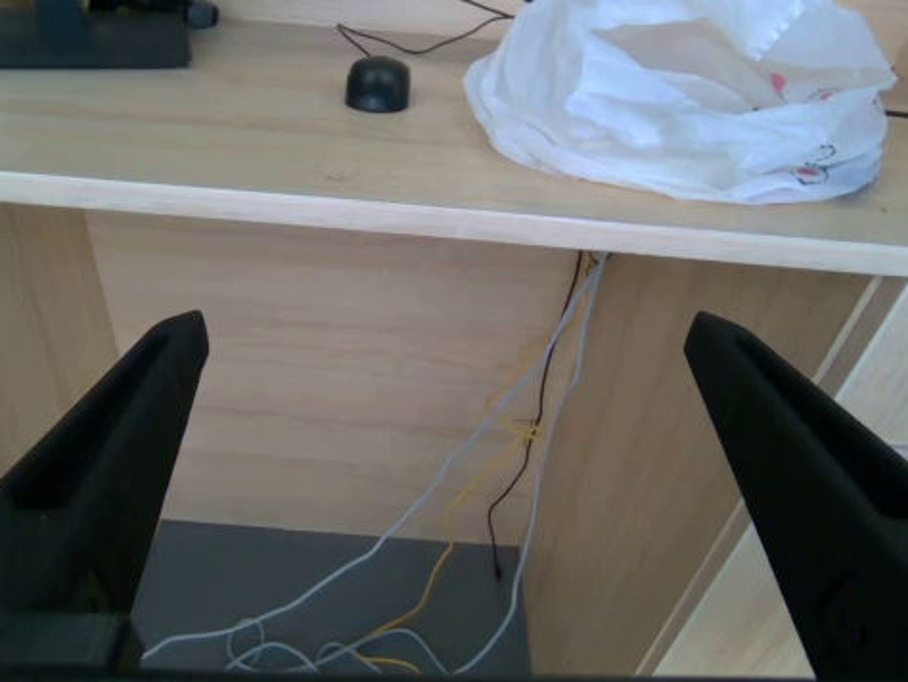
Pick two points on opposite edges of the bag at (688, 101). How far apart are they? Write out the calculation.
Actual size ≈ 27.9 cm
Edge pixels: (470, 101), (878, 101)
Apparent size = 878 - 470 = 408 px
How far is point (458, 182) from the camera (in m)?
0.392
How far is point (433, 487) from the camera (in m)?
1.165
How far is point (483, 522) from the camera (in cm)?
120.8
